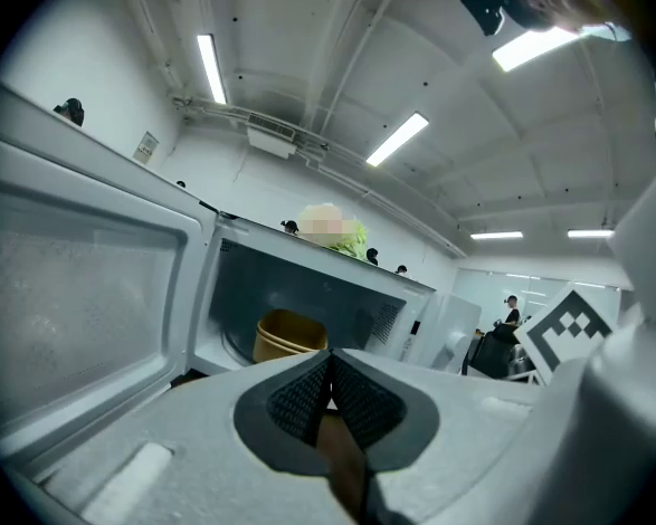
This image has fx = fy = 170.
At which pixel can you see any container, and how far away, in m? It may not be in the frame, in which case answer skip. (290, 334), 0.36 metres
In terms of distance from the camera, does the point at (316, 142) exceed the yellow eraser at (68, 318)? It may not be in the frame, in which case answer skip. skip
